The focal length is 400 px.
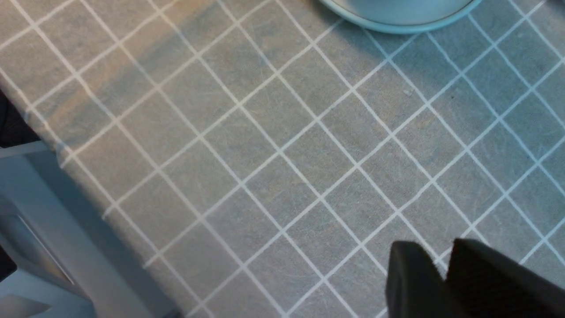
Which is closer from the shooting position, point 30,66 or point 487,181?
point 30,66

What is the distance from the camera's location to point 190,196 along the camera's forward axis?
0.30 meters

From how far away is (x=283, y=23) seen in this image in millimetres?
317

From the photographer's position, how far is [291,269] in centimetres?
30.0

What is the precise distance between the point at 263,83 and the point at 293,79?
2.3 cm

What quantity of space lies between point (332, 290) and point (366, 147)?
11.3cm

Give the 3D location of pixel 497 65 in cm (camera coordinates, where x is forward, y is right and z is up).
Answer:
(33.3, 17.2, 8.4)

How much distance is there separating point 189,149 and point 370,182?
141mm

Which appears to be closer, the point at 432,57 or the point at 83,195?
the point at 83,195

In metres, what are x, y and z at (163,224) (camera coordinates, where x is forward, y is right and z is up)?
(0.294, -0.092, -0.042)

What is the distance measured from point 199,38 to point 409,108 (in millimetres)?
174

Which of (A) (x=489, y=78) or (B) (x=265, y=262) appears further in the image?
(A) (x=489, y=78)

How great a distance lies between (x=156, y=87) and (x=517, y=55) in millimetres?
294

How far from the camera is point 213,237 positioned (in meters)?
0.30

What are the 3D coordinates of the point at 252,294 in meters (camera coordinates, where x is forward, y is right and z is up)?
(0.296, -0.027, -0.094)

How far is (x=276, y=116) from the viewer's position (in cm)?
31.0

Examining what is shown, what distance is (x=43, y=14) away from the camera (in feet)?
0.98

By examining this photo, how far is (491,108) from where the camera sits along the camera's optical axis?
32.9cm

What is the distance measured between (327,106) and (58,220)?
0.40 metres

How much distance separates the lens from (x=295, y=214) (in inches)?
11.98

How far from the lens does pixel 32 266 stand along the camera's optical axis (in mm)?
327
